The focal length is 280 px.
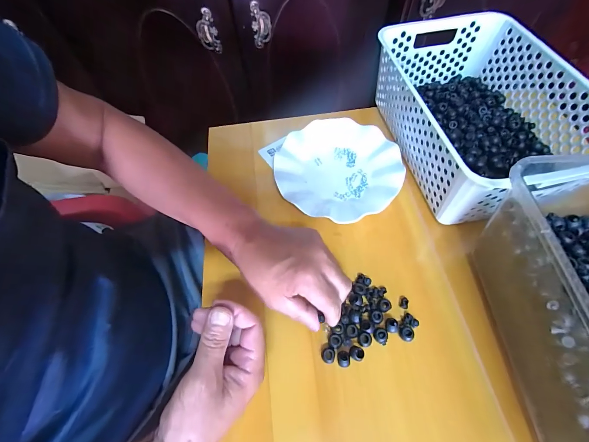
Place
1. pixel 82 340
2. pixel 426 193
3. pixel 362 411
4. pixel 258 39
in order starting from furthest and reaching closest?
pixel 258 39 > pixel 426 193 > pixel 362 411 > pixel 82 340

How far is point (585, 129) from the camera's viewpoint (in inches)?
13.83

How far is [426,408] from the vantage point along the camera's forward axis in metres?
0.283

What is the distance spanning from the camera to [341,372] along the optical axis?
12.30 inches

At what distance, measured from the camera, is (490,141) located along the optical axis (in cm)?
41.1

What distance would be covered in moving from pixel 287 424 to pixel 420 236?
10.88 inches

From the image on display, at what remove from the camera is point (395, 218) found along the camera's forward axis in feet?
1.291

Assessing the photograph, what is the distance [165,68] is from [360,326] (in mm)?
671

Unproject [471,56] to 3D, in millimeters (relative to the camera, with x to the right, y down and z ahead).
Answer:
(298, -277, 478)

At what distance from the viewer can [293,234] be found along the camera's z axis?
0.293 metres

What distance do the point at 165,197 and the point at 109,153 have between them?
0.249 feet

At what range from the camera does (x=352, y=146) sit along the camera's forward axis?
450mm

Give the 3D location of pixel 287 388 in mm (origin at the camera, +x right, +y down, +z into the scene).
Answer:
(-8, 185, 314)

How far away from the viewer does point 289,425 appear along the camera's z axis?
297 mm

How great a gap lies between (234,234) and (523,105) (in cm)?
45.9

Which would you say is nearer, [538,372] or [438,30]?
[538,372]

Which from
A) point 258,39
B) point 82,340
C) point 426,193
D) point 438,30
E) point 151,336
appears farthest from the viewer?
point 258,39

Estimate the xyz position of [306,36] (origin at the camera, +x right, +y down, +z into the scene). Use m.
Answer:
(0.028, -0.449, 0.689)

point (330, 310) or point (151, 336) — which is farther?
point (151, 336)

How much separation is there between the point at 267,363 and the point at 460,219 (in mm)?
294

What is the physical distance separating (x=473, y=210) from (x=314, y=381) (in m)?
0.270

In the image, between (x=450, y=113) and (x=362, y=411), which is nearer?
(x=362, y=411)

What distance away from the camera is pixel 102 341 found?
262 millimetres
